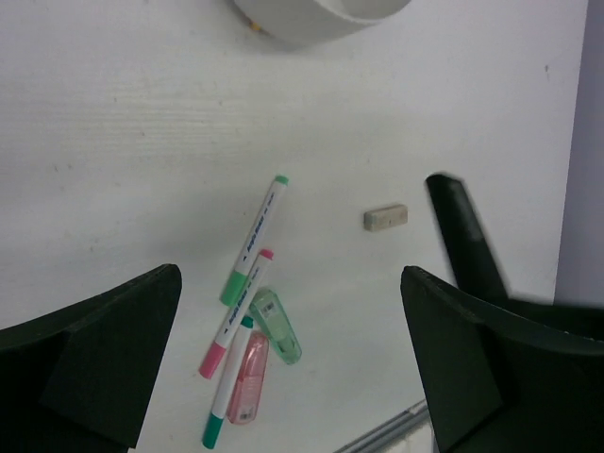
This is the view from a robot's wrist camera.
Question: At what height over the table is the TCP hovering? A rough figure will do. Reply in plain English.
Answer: The drop is 17 cm.

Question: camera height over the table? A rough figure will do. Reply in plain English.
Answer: The camera is at 29 cm.

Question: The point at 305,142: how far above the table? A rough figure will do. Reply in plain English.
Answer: Its height is 0 cm.

